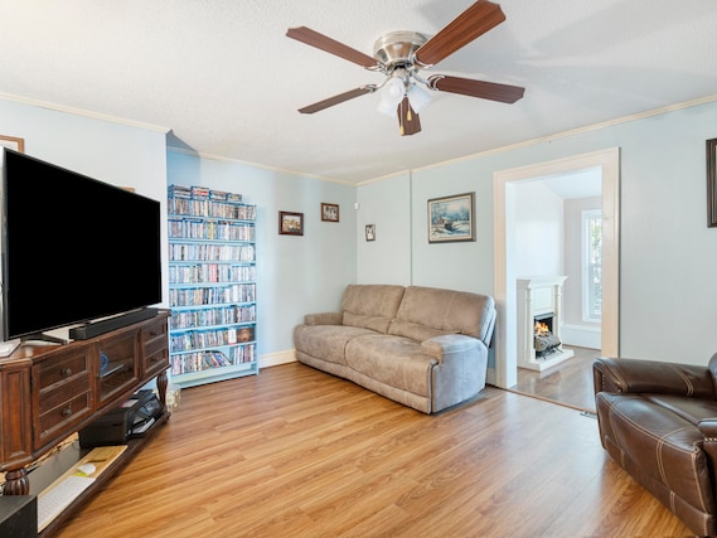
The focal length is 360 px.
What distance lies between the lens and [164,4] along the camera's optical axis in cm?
156

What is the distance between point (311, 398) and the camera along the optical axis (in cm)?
330

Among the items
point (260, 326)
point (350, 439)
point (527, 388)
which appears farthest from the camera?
point (260, 326)

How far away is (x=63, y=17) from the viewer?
164 cm

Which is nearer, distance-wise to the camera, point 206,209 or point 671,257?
point 671,257

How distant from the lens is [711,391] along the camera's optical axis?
6.87 ft

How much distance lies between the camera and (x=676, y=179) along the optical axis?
259cm

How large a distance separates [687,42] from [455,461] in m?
2.62

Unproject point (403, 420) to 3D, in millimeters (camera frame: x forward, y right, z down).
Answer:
(2842, 361, 1205)

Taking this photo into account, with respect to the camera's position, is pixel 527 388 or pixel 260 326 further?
pixel 260 326

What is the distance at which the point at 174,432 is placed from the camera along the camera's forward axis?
2632mm

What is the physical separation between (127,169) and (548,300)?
4.92m

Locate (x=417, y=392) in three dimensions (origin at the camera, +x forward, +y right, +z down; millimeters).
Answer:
(2931, 486, 1015)

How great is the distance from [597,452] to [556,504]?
72 cm

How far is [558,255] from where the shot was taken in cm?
560

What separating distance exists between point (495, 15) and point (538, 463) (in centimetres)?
237

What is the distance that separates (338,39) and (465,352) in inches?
99.1

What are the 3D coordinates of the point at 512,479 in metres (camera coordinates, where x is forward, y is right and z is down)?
(2.03, 0.88, 1.20)

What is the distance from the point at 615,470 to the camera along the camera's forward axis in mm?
2090

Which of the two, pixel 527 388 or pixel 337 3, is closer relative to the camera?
pixel 337 3

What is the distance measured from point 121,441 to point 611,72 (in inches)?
148

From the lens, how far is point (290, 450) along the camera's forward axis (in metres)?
2.38

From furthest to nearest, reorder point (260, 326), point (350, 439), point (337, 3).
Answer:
point (260, 326) → point (350, 439) → point (337, 3)
